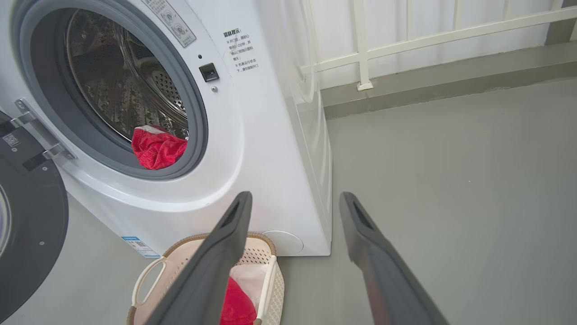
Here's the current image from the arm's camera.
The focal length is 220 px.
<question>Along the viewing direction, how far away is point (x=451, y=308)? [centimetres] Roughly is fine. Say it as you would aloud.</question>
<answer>forty centimetres</answer>
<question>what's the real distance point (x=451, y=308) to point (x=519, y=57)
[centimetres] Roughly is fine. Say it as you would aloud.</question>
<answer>one hundred nineteen centimetres</answer>
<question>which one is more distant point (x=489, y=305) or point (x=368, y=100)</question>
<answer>point (x=368, y=100)</answer>
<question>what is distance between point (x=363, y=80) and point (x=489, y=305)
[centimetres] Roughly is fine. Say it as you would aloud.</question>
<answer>one hundred five centimetres</answer>
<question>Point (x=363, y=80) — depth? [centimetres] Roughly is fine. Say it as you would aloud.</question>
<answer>one hundred fourteen centimetres</answer>
